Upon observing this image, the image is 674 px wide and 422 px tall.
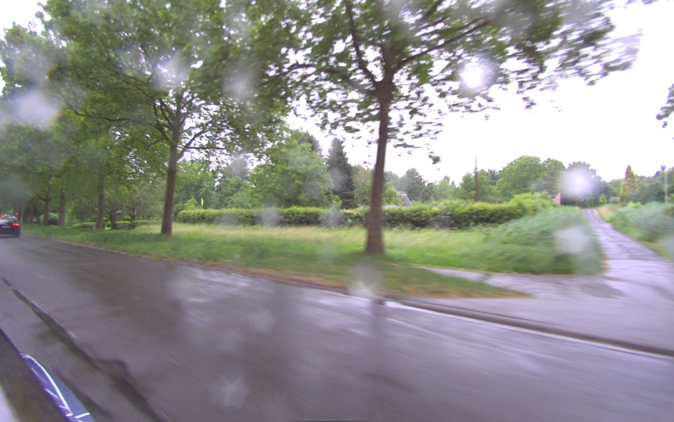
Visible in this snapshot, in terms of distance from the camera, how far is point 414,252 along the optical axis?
18995mm

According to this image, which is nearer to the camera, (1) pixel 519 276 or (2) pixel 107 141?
(1) pixel 519 276

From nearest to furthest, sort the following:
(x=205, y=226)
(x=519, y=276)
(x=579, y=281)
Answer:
(x=579, y=281)
(x=519, y=276)
(x=205, y=226)

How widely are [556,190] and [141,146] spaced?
156 feet

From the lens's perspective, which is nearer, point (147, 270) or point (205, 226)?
point (147, 270)

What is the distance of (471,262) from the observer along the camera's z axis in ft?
48.3

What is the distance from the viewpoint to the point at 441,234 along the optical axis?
73.7 ft

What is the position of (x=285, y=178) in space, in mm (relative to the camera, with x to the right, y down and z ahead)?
(-5437, -3644, 41389)

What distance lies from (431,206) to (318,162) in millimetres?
15968

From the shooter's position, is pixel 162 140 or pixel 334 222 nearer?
pixel 162 140

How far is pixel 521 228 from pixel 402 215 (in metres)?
10.00

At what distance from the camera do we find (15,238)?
1014 inches

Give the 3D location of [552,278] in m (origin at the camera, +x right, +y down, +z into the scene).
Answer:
(7.60, 2.30, 12.08)

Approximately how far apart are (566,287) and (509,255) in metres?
2.24

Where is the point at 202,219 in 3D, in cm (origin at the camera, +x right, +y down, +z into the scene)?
(-1682, 129, 4567)

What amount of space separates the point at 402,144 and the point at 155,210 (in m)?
51.5

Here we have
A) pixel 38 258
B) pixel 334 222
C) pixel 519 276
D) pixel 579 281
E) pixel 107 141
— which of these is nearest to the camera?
pixel 579 281

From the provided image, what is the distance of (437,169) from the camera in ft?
43.0

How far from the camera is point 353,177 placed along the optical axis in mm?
61772

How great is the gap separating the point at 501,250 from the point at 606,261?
3.74m

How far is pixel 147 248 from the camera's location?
14.5m

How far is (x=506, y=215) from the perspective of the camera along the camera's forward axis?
76.3ft

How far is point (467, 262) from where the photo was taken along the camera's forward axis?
14766 mm
